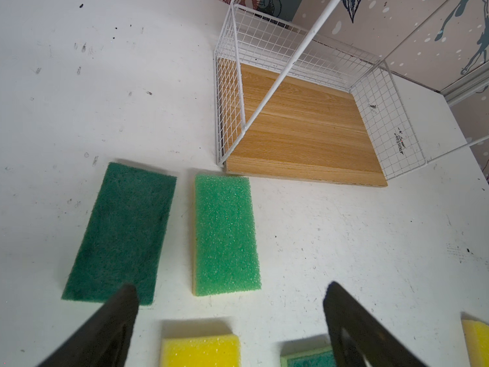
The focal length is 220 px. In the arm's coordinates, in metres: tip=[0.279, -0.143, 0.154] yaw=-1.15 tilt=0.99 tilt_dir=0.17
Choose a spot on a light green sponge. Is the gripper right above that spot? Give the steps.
Light green sponge: pixel (224, 233)
Spot straight below the gripper: (174, 291)
Offset right in the image ~ 0.043 m
Offset up in the image ~ 0.051 m
Image right, in the arm's axes = (cos(yaw), sin(yaw)) = (cos(-1.15), sin(-1.15)) = (0.408, -0.913)
Image up, in the arm's axes = (-sin(yaw), cos(yaw)) = (0.913, 0.408)
Move = offset right * image right + offset up * image up = 0.043 * (0.408, -0.913) + 0.051 * (0.913, 0.408) = (0.064, -0.018) m
Goal = tip + move = (0.279, -0.143) + (0.064, -0.018) = (0.343, -0.161) m
Distance to move = sqrt(0.064**2 + (-0.018)**2) = 0.066 m
Lined up (within 0.02 m)? 0.066 >= 0.02, so no
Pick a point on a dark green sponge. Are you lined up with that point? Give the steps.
Dark green sponge: pixel (125, 233)
Spot straight below the gripper: (174, 291)
Offset right in the image ~ -0.052 m
Offset up in the image ~ 0.044 m
Image right, in the arm's axes = (cos(yaw), sin(yaw)) = (cos(-1.15), sin(-1.15)) = (0.408, -0.913)
Image up, in the arm's axes = (-sin(yaw), cos(yaw)) = (0.913, 0.408)
Move = offset right * image right + offset up * image up = -0.052 * (0.408, -0.913) + 0.044 * (0.913, 0.408) = (0.019, 0.065) m
Goal = tip + move = (0.279, -0.143) + (0.019, 0.065) = (0.298, -0.078) m
Distance to move = sqrt(0.019**2 + 0.065**2) = 0.068 m
Lined up (within 0.02 m)? 0.068 >= 0.02, so no
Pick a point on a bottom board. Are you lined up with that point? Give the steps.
Bottom board: pixel (307, 135)
Spot straight below the gripper: (174, 291)
Offset right in the image ~ 0.185 m
Offset up in the image ~ 0.203 m
Image right, in the arm's axes = (cos(yaw), sin(yaw)) = (cos(-1.15), sin(-1.15)) = (0.408, -0.913)
Image up, in the arm's axes = (-sin(yaw), cos(yaw)) = (0.913, 0.408)
Move = offset right * image right + offset up * image up = 0.185 * (0.408, -0.913) + 0.203 * (0.913, 0.408) = (0.261, -0.086) m
Goal = tip + move = (0.279, -0.143) + (0.261, -0.086) = (0.540, -0.229) m
Distance to move = sqrt(0.261**2 + (-0.086)**2) = 0.275 m
Lined up (within 0.02 m)? 0.275 >= 0.02, so no
